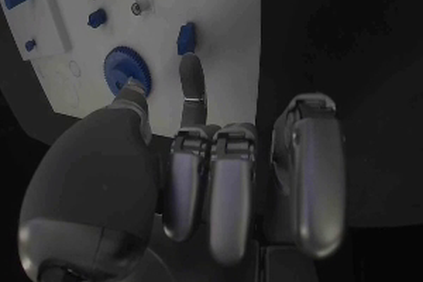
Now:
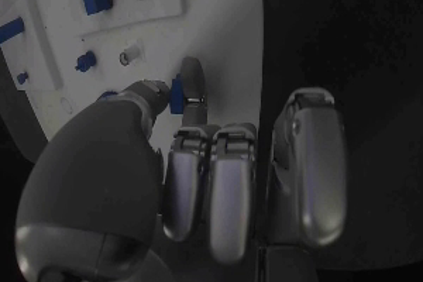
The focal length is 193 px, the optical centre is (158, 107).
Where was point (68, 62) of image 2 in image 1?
[78, 23]
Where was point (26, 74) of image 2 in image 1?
[33, 41]
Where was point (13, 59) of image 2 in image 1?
[20, 28]
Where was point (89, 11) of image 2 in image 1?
out of view
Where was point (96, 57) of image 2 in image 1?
[107, 13]
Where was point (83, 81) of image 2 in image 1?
[93, 40]
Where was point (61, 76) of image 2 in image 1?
[70, 40]
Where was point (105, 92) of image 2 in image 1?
[115, 48]
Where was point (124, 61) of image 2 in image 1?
[136, 11]
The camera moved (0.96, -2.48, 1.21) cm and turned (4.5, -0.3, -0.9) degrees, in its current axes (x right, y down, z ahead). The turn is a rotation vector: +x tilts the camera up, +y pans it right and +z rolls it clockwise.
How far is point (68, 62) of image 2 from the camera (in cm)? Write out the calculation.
In image 1: (78, 23)
Lens distortion: too large to triangulate
Depth ≈ 21.3 cm
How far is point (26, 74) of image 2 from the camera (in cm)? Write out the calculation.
In image 1: (33, 41)
Lens distortion: too large to triangulate
Depth ≈ 25.1 cm
